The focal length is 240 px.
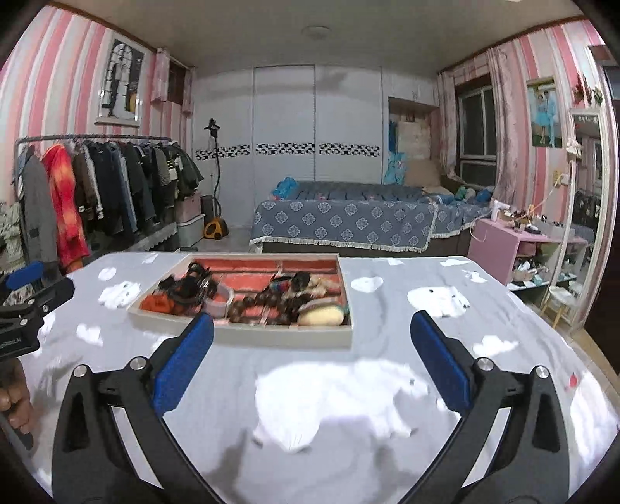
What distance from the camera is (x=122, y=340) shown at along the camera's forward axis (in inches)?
9.92

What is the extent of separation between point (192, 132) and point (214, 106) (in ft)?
1.762

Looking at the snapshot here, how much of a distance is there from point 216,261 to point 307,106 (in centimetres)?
331.7

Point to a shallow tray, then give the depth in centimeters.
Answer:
[240, 337], 27.1 centimeters

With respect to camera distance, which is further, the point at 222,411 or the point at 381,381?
the point at 381,381

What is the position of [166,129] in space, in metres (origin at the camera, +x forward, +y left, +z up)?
(2.552, 1.944, 1.589)

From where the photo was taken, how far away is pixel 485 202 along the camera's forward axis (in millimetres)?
2148

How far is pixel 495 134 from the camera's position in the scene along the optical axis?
78.83 inches

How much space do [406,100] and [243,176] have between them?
280.1 cm

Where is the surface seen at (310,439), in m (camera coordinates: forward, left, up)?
(0.157, -0.001, -0.167)

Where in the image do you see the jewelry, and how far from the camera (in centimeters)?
(271, 300), 36.1 centimeters

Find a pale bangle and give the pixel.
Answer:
(220, 300)

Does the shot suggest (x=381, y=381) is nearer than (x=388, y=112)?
Yes

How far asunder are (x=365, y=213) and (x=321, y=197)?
1.226 metres

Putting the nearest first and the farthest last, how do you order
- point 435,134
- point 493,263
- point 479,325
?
point 479,325 → point 493,263 → point 435,134

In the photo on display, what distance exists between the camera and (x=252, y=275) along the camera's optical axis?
0.470m

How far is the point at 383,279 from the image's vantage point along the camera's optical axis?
0.436 meters

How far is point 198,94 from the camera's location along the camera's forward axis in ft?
9.643

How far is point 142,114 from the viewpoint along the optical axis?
6.419 ft

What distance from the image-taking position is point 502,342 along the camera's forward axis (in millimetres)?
232
